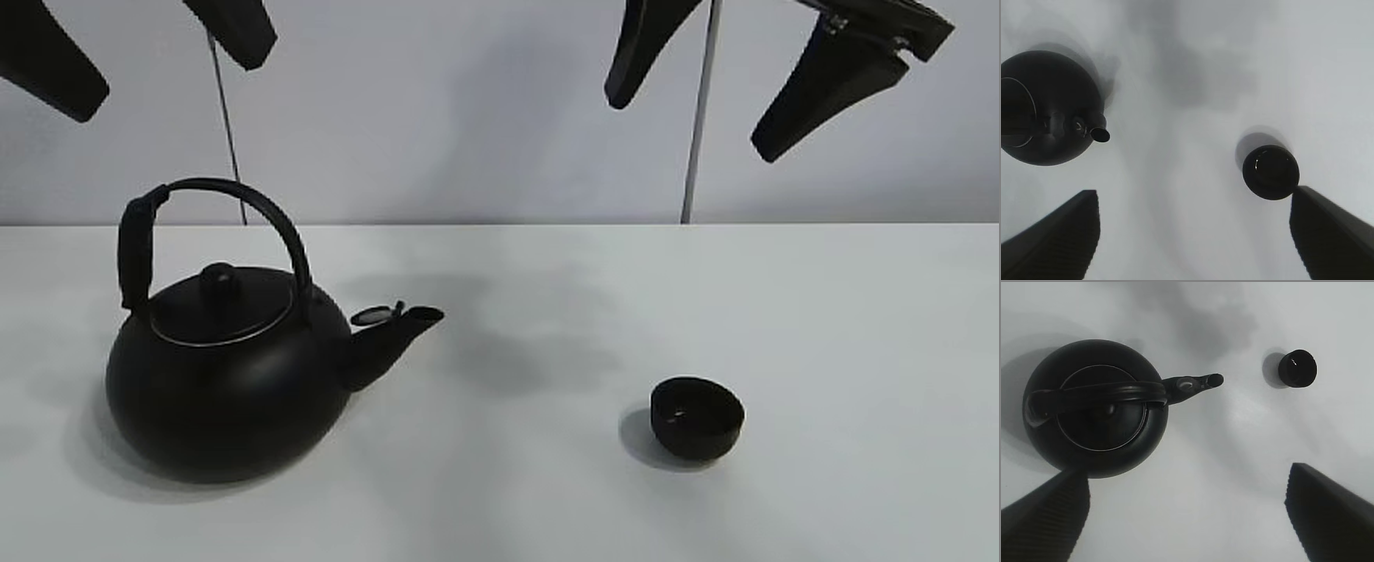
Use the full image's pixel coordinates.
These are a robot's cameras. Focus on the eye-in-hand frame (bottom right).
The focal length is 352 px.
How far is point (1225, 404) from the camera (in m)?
0.336
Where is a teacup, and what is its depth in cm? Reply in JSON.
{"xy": [1297, 367], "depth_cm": 36.0}
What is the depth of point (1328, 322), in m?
0.377
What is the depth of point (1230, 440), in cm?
33.7
